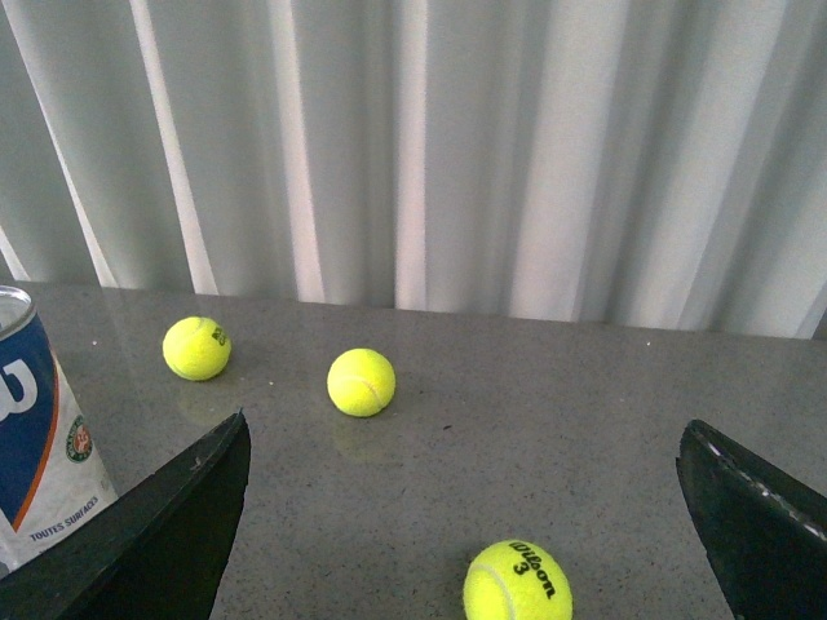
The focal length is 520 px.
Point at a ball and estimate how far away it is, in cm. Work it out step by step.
Pixel: (514, 581)
Endpoints: (465, 579), (566, 579)
Size in pixels = 566 - 465 = 101 px
Actual size ≈ 6.2 cm
Distance = focal length × actual size / size in pixels = 520 × 6.2 / 101 = 31.9 cm
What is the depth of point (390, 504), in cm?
42.8
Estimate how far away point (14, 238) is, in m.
0.71
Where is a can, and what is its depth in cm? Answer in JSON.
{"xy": [56, 485], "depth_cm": 28.3}
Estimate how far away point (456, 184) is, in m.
0.62
